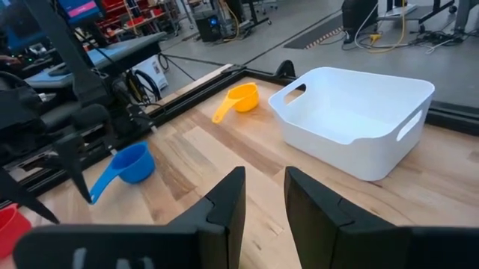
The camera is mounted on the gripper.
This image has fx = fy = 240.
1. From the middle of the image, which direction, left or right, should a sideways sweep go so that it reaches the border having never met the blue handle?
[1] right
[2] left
1
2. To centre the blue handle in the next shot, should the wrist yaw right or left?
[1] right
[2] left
2
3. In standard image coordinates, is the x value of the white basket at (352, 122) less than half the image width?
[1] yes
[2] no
2
